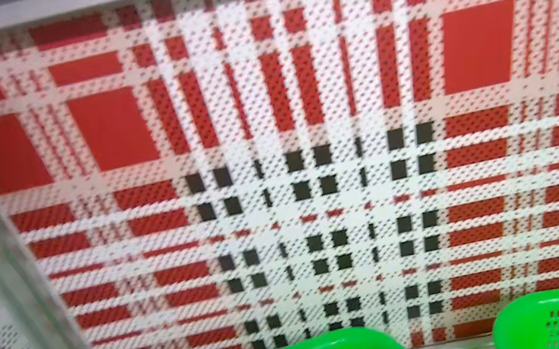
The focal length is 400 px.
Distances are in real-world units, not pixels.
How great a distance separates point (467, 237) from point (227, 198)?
11.50 inches

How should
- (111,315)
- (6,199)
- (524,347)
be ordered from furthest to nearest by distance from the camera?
(111,315) > (6,199) > (524,347)

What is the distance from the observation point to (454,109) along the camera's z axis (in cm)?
40.8

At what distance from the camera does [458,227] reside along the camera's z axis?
46.0cm

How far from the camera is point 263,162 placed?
44.3 centimetres

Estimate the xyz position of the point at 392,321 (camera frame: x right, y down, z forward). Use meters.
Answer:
(0.158, 0.191, 0.521)

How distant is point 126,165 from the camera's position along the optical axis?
0.453 m

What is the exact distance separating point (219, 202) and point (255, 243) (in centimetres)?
6.3

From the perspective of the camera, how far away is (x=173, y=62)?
0.410m

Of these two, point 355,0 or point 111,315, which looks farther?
point 111,315

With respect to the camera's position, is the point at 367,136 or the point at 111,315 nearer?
the point at 367,136

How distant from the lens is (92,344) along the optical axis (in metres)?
0.545

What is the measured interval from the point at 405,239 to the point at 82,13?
38.2 centimetres

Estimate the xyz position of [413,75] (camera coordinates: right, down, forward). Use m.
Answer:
(0.133, -0.089, 0.398)

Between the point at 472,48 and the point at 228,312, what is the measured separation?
1.330 feet

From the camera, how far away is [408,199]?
45.1cm

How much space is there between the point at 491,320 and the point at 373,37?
390mm

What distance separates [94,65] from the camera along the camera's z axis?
1.363 ft

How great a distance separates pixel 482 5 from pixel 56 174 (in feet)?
1.475

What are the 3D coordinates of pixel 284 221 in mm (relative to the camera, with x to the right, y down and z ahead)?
(9, 54, 470)

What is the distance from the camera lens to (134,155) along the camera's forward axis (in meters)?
0.447

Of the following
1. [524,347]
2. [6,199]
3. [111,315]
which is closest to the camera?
[524,347]

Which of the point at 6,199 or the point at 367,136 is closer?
the point at 367,136
